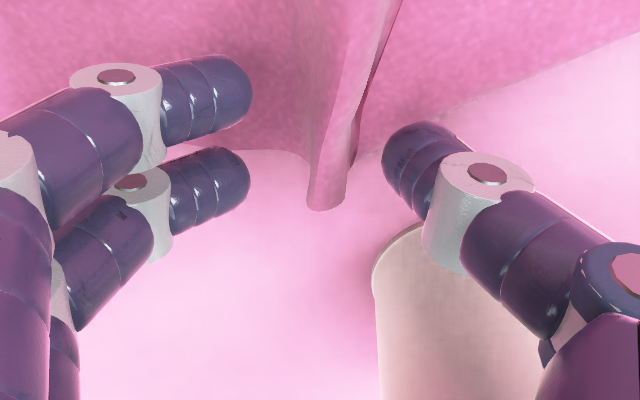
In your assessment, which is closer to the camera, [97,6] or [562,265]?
[562,265]

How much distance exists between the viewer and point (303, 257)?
180 millimetres

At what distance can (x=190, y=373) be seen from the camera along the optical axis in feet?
0.73

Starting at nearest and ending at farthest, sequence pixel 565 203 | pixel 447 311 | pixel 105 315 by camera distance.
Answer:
pixel 447 311, pixel 565 203, pixel 105 315

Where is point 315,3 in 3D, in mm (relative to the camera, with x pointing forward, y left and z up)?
(112, 1, 41)

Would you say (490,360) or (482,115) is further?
(482,115)

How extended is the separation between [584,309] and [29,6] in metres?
0.13

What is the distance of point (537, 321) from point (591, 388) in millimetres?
24

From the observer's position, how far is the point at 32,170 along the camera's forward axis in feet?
0.24

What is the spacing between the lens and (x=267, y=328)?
0.20m

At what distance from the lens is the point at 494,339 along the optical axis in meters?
0.13

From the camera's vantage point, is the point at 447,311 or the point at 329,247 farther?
the point at 329,247

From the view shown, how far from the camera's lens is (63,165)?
0.08 m

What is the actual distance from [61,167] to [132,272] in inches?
1.26

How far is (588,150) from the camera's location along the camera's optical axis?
0.495 feet

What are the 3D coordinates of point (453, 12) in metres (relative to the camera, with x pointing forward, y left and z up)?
(0.127, -0.031, 0.044)

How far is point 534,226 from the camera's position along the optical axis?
93 millimetres

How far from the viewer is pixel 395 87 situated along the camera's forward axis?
138mm

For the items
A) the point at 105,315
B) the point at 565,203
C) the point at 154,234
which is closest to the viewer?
the point at 154,234

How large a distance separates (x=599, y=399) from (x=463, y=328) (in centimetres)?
7.0

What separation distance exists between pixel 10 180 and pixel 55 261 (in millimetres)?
25

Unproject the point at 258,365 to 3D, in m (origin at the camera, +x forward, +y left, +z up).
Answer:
(0.217, 0.025, -0.066)

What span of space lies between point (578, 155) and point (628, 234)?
3.7 centimetres
